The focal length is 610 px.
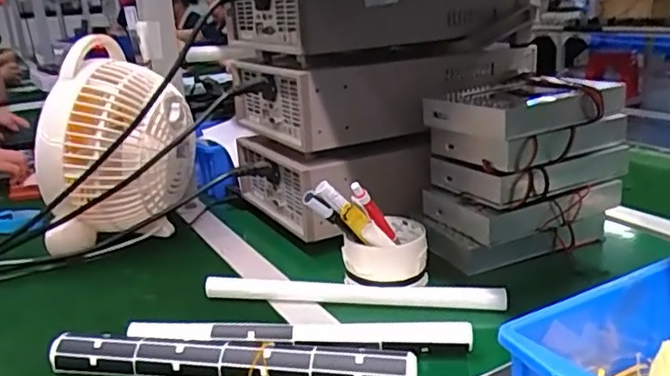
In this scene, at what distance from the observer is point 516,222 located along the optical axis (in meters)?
0.65

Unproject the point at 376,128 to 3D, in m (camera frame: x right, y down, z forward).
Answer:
(0.050, -0.071, 0.731)

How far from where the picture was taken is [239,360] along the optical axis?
1.567 ft

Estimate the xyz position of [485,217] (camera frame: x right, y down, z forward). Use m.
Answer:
(0.161, 0.032, 0.654)

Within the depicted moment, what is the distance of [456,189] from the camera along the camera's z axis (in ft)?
2.28

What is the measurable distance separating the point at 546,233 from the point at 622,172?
131 mm

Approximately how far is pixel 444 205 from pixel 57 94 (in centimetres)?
45.7

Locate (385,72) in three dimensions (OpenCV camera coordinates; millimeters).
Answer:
(59, -135, 715)

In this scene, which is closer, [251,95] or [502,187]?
[502,187]

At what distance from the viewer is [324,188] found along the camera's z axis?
23.24 inches

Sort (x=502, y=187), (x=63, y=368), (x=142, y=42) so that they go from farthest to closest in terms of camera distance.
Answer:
(x=142, y=42) → (x=502, y=187) → (x=63, y=368)

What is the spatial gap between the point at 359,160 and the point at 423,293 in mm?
197

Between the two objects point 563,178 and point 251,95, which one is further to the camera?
point 251,95

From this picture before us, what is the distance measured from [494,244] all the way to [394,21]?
12.11 inches

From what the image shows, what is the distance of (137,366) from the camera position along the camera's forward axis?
0.49m

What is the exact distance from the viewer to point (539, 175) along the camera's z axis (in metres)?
0.65

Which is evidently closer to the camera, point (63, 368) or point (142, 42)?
point (63, 368)

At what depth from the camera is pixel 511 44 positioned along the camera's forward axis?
2.605 feet

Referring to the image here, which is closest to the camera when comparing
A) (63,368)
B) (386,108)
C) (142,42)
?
(63,368)

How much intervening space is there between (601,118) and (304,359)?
1.409 feet

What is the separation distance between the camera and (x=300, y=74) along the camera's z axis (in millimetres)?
676

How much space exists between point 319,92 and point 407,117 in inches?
5.03

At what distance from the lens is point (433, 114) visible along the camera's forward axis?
69.2 cm
